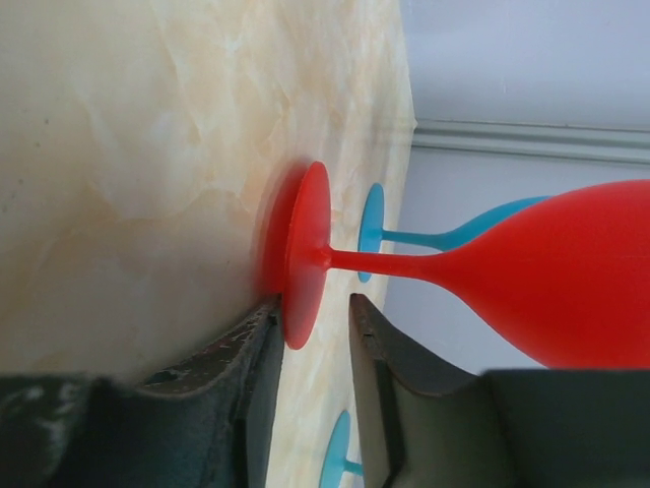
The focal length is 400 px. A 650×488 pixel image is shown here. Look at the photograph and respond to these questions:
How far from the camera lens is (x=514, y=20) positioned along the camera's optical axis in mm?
313

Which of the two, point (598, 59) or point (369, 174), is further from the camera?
point (598, 59)

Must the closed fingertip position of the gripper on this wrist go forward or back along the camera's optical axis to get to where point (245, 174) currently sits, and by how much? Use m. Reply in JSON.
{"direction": "back", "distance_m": 0.033}

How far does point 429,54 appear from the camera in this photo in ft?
1.215

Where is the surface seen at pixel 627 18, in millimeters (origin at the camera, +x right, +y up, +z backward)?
(225, 170, -293)

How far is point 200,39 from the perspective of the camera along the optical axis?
8.8 centimetres

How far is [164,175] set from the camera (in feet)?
0.276

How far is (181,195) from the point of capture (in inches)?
3.56

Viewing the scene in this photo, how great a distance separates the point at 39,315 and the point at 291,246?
8.4 cm

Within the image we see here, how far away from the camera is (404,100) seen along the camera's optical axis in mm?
368

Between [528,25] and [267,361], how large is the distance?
34.0 cm

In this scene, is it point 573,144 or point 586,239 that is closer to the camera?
point 586,239

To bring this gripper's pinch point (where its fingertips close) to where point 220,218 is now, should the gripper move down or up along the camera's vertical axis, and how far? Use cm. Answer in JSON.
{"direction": "up", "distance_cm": 2.8}

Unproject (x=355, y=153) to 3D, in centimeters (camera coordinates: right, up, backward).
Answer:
(1.8, 5.5, -23.0)

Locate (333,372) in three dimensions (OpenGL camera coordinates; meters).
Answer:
(0.006, -0.081, -0.257)

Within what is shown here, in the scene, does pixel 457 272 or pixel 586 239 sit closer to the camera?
pixel 586 239

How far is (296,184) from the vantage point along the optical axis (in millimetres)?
153

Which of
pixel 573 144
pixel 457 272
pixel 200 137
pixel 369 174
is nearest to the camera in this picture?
pixel 200 137

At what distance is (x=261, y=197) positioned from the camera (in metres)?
0.128

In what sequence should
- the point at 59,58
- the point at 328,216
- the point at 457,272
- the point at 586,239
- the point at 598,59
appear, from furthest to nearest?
1. the point at 598,59
2. the point at 328,216
3. the point at 457,272
4. the point at 586,239
5. the point at 59,58

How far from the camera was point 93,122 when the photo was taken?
0.217ft

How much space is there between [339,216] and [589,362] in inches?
5.26

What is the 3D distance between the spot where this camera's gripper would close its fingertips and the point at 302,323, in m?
0.018

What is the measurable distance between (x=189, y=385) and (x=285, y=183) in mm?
87

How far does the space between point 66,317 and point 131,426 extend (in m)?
0.034

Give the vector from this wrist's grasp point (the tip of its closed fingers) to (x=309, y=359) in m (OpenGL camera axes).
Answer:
(-0.004, -0.037, -0.054)

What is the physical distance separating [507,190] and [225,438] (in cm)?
47.6
